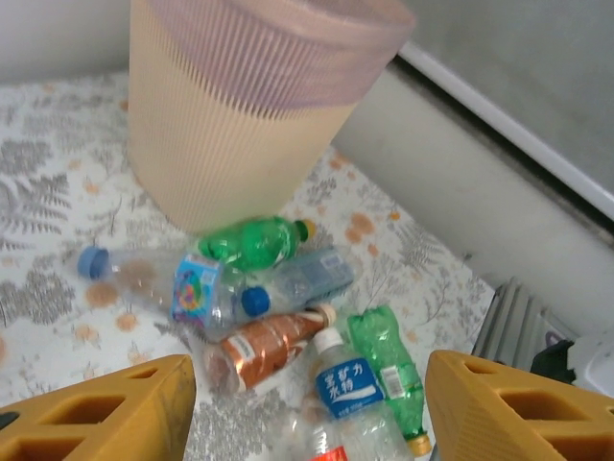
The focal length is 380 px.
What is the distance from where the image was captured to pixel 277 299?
43.7 centimetres

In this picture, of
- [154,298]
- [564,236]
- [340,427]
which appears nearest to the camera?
[340,427]

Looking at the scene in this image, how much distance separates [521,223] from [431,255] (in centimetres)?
22.5

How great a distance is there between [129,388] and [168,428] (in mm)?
14

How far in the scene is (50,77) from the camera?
586mm

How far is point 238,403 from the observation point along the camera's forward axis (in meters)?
0.373

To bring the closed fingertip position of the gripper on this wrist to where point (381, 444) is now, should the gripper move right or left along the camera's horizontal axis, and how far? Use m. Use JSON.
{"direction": "right", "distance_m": 0.073}

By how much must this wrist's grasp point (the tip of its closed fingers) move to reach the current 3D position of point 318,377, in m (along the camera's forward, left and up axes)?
(0.297, -0.014, -0.118)

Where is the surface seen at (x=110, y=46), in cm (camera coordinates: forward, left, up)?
(62.9, 32.3, 30.9)

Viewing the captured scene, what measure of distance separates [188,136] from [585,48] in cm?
60.1

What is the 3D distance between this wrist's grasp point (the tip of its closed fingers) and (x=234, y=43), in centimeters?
27.3

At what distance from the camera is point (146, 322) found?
384 mm

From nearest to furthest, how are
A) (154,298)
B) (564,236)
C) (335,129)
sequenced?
(154,298)
(335,129)
(564,236)

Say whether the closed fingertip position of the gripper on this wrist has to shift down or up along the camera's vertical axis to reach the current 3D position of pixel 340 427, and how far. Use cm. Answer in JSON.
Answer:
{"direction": "down", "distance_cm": 15.4}

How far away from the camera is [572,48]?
57.4 centimetres

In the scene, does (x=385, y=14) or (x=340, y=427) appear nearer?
(x=340, y=427)

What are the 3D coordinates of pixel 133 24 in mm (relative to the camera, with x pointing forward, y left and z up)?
(371, 168, 204)

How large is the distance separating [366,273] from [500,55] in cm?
43.4

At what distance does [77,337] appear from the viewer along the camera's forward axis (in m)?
0.348

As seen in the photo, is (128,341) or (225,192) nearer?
(128,341)

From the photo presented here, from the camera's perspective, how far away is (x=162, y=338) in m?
0.381

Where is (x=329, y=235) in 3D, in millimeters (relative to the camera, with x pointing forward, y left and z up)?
(585, -41, -8)

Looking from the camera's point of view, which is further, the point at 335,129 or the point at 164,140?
the point at 335,129

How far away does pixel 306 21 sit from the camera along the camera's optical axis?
273mm

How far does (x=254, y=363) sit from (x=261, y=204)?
0.676 feet

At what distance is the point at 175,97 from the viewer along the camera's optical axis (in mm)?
361

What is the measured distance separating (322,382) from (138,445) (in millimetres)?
341
